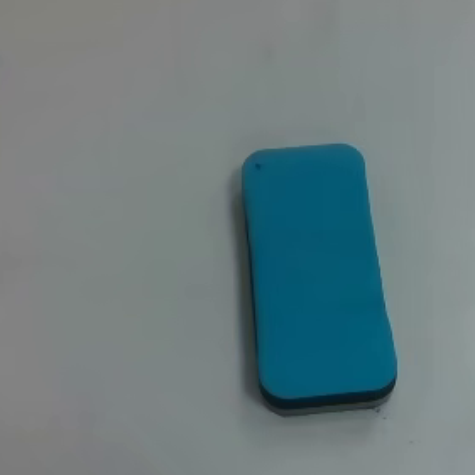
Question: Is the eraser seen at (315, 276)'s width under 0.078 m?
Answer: Yes

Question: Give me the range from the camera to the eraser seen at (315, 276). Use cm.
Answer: 42.9 cm

